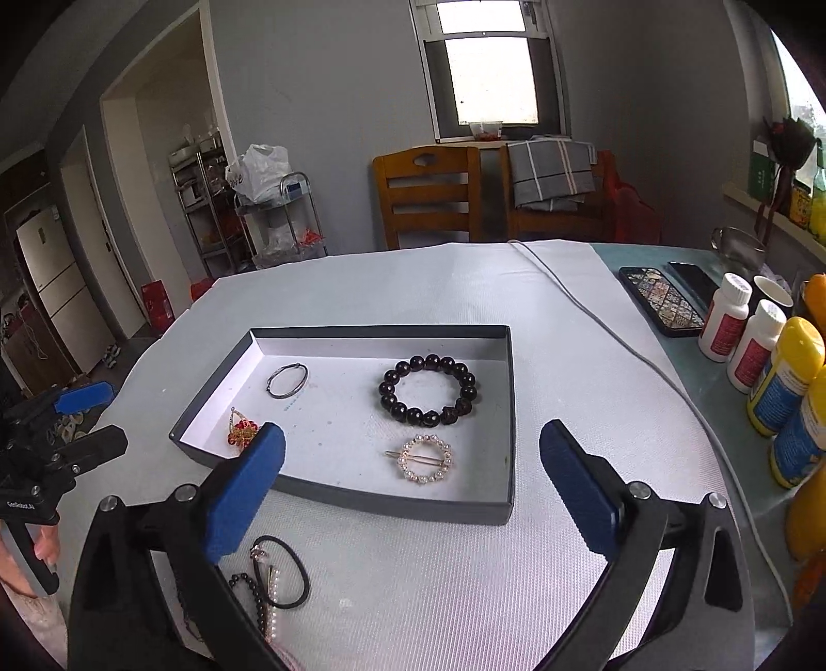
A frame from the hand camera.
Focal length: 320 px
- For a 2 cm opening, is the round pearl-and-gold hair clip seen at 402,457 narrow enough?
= No
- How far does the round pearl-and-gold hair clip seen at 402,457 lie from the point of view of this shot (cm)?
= 22.7
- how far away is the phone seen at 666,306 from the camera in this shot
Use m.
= 0.305
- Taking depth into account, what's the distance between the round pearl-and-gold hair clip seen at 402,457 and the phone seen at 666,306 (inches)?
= 14.4
